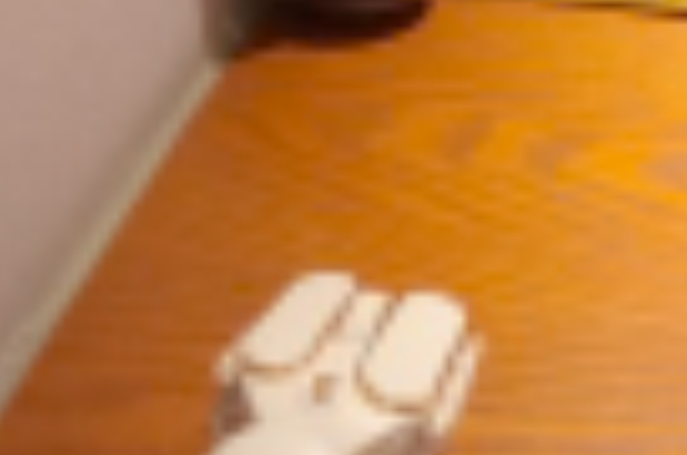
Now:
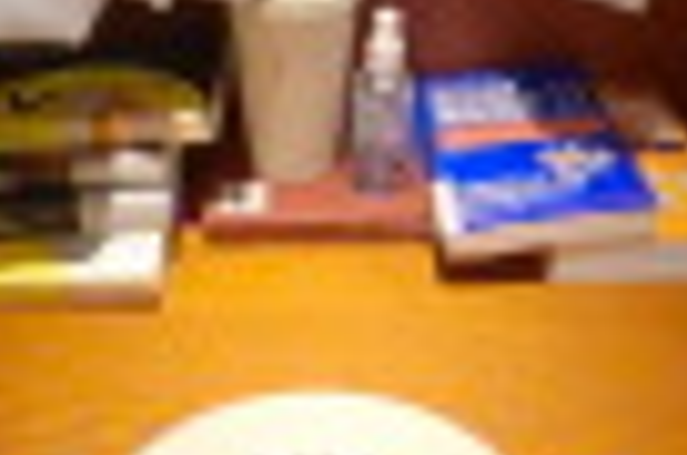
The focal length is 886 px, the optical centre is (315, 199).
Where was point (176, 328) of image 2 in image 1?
out of view
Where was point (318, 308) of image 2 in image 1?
out of view
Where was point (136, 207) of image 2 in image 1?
out of view
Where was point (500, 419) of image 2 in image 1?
out of view
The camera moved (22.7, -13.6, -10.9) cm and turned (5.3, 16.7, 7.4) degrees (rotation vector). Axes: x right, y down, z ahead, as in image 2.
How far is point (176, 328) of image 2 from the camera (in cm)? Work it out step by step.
In image 1: out of view, so can't triangulate
Estimated depth ≈ 55.4 cm
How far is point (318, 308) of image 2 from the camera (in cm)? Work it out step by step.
In image 1: out of view, so can't triangulate
Estimated depth ≈ 57.1 cm
